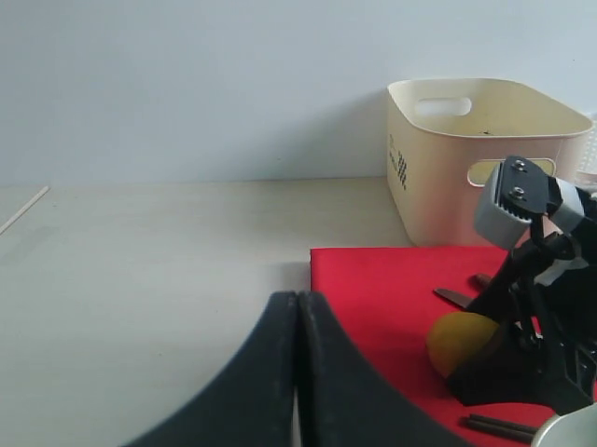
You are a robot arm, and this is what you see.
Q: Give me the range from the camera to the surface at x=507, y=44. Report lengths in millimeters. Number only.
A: 589
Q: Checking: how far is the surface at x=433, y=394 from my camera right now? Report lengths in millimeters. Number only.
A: 312
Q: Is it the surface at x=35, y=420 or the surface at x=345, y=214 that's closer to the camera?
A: surface at x=35, y=420
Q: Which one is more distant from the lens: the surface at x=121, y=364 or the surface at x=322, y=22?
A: surface at x=322, y=22
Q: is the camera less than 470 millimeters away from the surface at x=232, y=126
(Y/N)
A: N
